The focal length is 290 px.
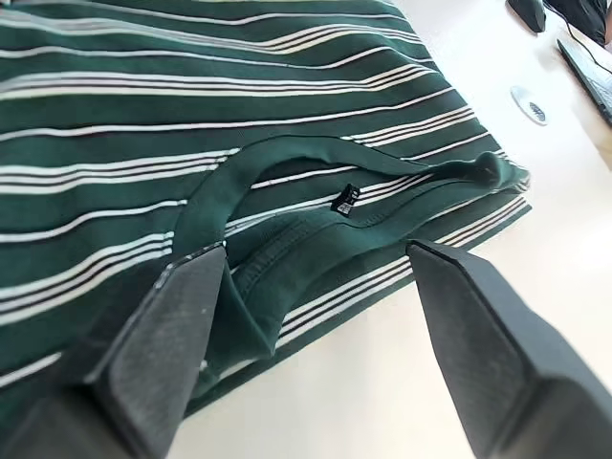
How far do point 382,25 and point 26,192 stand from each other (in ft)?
0.851

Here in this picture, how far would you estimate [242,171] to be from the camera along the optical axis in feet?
0.442

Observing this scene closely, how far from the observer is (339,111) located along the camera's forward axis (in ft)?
0.589

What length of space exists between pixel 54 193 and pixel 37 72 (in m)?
0.059

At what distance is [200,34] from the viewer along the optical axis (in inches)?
6.31

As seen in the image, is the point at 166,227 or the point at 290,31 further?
the point at 290,31

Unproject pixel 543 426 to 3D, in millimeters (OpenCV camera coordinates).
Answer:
(41, 32, 50)

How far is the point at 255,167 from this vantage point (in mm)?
138

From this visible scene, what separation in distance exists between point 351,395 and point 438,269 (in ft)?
0.242

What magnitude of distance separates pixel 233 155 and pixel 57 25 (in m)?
0.102

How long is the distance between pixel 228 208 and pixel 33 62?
105 millimetres

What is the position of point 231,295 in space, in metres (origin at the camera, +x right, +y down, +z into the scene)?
(-0.028, 0.020, 0.108)

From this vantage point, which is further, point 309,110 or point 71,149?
point 309,110

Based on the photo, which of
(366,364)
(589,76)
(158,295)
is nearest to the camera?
(158,295)

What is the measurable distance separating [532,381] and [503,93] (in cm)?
36.6

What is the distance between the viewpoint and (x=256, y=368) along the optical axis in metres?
0.112

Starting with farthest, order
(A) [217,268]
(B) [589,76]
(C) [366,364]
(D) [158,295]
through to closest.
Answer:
(B) [589,76]
(C) [366,364]
(A) [217,268]
(D) [158,295]

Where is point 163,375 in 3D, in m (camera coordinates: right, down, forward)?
(-0.032, 0.030, 0.065)

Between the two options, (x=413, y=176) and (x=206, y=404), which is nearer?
(x=206, y=404)

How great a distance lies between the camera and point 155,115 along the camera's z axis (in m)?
0.132

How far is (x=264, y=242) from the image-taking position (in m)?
0.126

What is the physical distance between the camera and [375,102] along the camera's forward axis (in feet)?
0.643

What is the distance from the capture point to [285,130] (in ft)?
0.510
